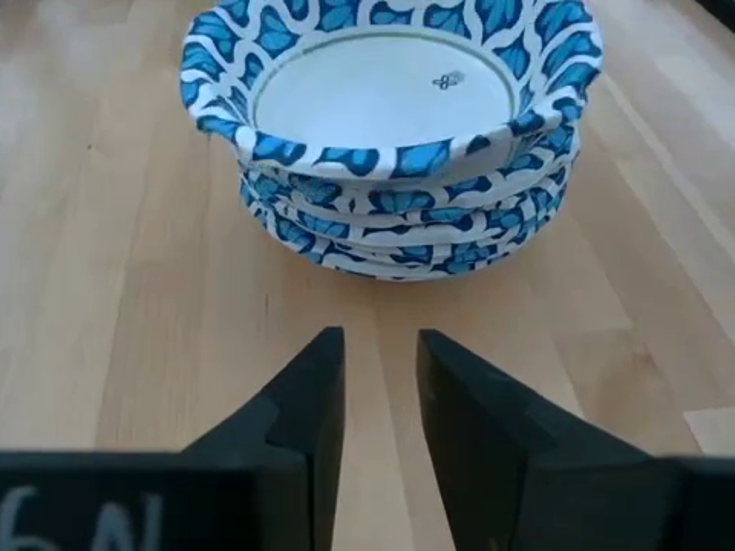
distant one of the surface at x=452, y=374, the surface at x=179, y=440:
the surface at x=179, y=440
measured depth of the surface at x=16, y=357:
25.1cm
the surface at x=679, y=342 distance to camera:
27.9cm
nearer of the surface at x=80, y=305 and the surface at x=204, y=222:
the surface at x=80, y=305
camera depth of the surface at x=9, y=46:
44.3cm
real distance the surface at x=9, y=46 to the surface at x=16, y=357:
35.8cm
